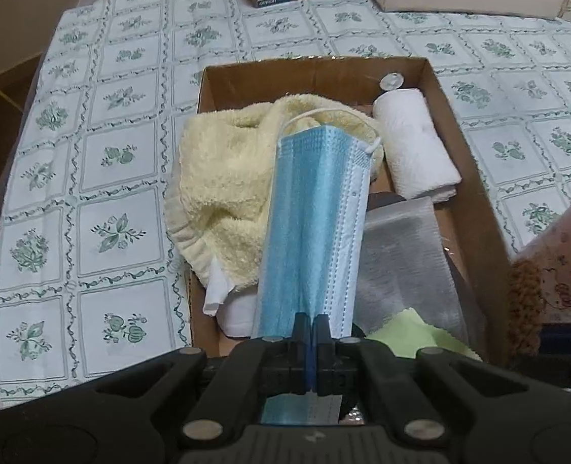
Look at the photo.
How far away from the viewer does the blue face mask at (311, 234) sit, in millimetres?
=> 162 mm
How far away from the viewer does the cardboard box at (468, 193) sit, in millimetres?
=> 277 mm
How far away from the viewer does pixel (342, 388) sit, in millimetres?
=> 99 mm
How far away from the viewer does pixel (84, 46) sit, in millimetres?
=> 436 mm
